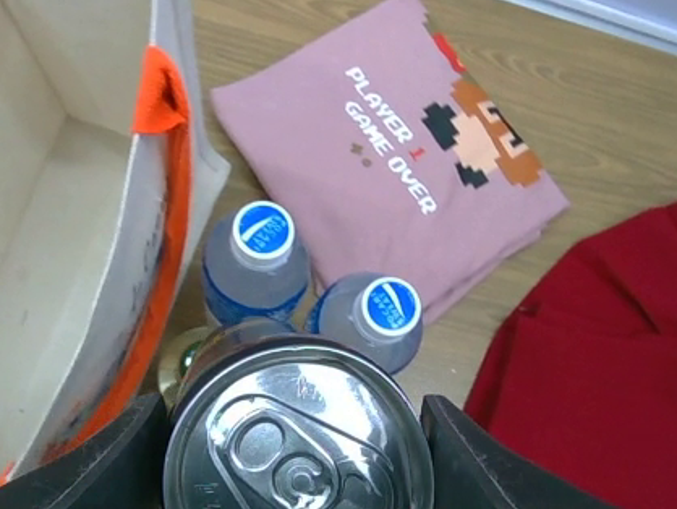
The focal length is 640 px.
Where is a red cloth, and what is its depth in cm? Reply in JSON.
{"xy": [653, 373], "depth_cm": 50.7}
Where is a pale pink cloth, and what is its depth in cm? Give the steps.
Pixel: (408, 198)
Edge pixels: (304, 47), (474, 284)
Apparent size = √((474 − 304)² + (284 − 47)²) = 292 px
Real size ≈ 24.6 cm
Depth = focal length × real size / apparent size = 640 × 24.6 / 292 = 53.9 cm
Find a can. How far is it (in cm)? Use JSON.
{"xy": [297, 470], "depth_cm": 12.4}
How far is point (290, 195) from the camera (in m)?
0.506
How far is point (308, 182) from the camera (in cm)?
50.9
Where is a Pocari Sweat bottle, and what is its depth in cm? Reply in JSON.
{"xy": [255, 258], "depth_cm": 30.6}
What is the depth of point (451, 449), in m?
0.117
